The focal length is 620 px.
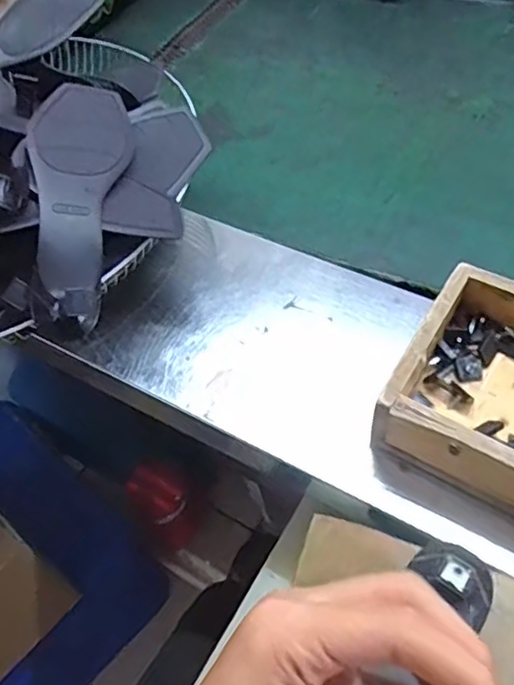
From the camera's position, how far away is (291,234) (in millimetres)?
636

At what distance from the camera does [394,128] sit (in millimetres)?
728

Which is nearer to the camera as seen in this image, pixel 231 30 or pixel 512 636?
pixel 512 636

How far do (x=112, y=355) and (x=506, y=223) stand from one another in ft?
1.330

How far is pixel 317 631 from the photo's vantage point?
0.201 m

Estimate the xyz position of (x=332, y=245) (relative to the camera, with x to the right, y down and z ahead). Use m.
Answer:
(0.077, -0.099, 0.629)

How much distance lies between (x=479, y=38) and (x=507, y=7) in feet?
0.247

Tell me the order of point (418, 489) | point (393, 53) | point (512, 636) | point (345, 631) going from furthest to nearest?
point (393, 53), point (418, 489), point (512, 636), point (345, 631)

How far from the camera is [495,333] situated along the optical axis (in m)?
0.489

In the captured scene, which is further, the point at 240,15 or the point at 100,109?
the point at 240,15

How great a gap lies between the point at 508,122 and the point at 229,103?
340 millimetres

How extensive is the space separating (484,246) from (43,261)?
409 millimetres

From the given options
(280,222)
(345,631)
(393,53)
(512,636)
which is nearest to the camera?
(345,631)

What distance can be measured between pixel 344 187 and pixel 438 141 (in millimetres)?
129

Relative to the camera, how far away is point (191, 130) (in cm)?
55.1

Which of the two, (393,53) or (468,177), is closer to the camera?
(468,177)

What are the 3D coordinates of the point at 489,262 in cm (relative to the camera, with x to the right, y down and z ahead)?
(22.1, -7.7, 58.9)

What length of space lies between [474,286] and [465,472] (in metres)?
0.150

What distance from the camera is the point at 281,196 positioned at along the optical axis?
67.4cm

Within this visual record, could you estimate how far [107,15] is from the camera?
974mm

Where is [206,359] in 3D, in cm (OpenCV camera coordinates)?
(-4.3, 1.4, 52.5)

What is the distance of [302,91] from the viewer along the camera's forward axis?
0.796 metres

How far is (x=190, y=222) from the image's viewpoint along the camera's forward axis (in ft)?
1.982
